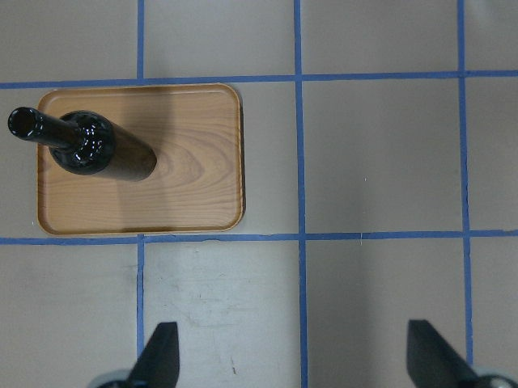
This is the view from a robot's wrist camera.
Q: As seen by the hand camera, should the hand move up or down to line up on the near-black wine bottle?
A: Up.
Q: how much left or right till im lined up with the near-black wine bottle
[m]
A: 0.194 meters left.
Q: Is the near-black wine bottle still farther away than 0.1 meters along the line the tool tip is pointing?
A: Yep.
